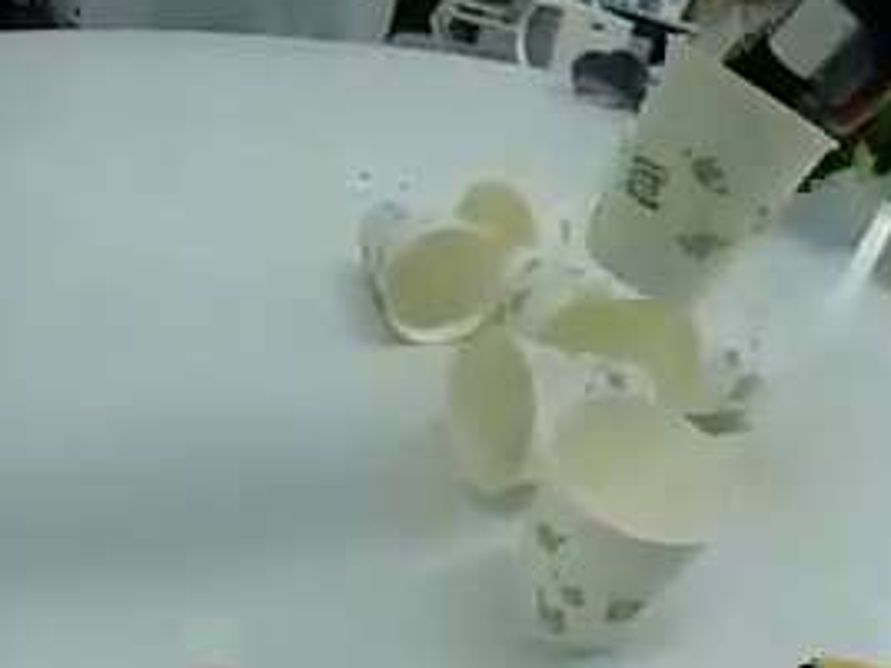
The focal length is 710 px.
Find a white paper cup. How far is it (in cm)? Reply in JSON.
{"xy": [433, 270], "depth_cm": 38.5}
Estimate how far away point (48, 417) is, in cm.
27.7
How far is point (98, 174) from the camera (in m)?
0.480
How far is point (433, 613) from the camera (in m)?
0.263
